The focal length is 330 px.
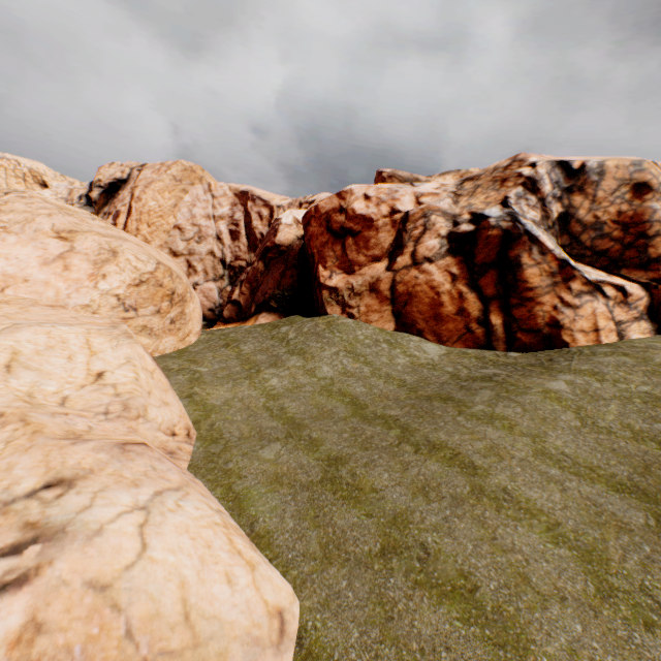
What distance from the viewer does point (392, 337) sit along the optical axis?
23016mm

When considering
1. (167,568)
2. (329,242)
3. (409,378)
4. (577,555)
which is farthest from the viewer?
(329,242)

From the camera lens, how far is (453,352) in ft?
70.3

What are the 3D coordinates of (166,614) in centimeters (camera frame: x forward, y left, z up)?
(520, 258, -446)

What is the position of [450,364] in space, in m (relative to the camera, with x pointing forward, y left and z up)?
(19.61, -7.14, -1.99)

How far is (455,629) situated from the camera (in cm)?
595

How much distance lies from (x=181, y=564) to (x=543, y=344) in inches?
847

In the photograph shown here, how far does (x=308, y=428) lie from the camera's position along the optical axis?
13.4 metres

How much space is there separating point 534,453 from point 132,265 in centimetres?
2263

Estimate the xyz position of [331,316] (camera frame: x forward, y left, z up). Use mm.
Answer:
(25094, -39, 1059)

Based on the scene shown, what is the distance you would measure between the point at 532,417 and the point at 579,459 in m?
2.30

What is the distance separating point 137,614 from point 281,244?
107 ft

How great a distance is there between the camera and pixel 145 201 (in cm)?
5544

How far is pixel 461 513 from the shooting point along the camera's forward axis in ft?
27.7

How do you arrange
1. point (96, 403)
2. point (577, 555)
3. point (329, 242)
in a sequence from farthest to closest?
1. point (329, 242)
2. point (96, 403)
3. point (577, 555)

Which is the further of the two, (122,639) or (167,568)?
(167,568)

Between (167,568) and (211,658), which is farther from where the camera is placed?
(167,568)

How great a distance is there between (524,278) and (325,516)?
18.6 meters

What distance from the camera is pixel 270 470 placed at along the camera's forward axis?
1083 centimetres

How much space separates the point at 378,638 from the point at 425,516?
307cm

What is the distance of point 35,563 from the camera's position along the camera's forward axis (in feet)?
15.9

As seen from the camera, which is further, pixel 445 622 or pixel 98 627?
pixel 445 622

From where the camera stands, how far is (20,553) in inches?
194
